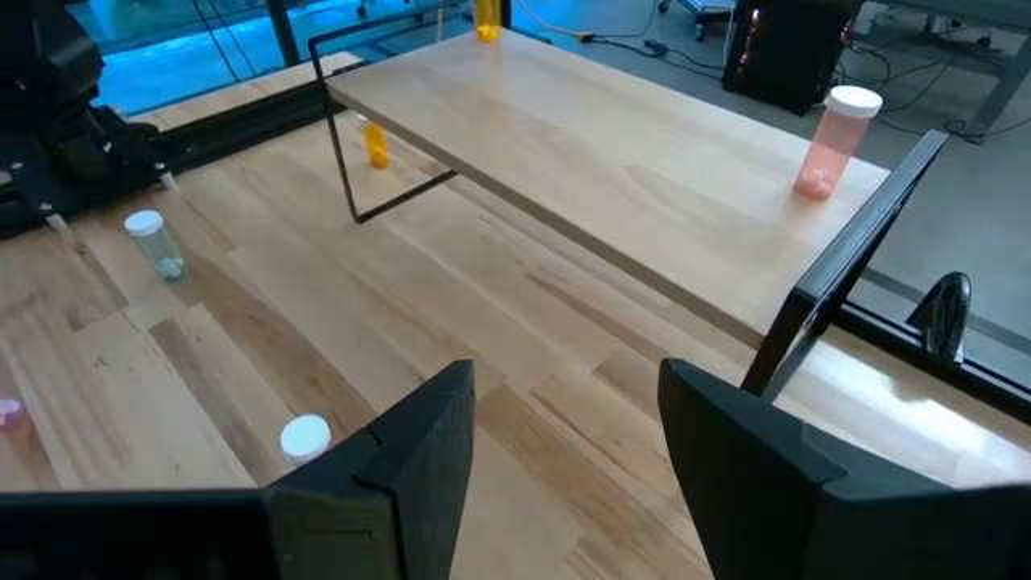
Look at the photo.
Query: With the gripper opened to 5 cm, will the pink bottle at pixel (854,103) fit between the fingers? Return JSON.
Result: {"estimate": true}
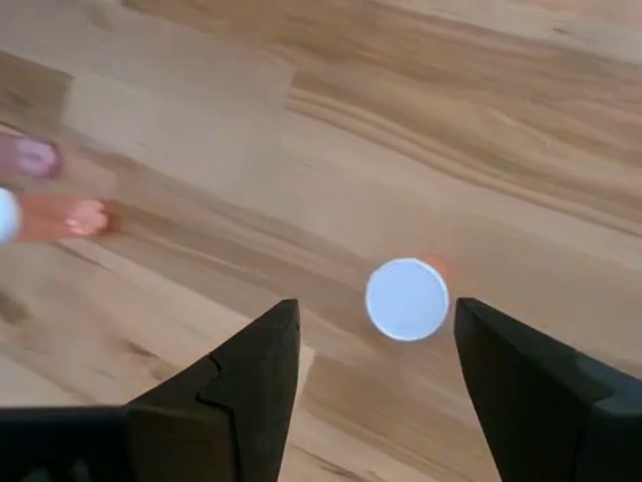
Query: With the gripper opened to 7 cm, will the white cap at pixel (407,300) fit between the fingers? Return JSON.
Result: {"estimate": true}
